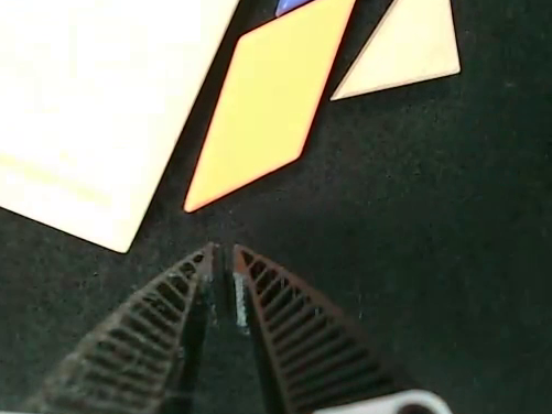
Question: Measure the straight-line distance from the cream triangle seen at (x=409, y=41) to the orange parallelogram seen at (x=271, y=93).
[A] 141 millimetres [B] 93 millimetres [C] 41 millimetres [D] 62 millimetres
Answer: C

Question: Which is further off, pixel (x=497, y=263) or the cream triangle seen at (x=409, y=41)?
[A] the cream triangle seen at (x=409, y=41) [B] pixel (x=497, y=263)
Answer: B

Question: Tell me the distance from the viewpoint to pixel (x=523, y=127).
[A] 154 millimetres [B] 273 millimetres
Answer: A

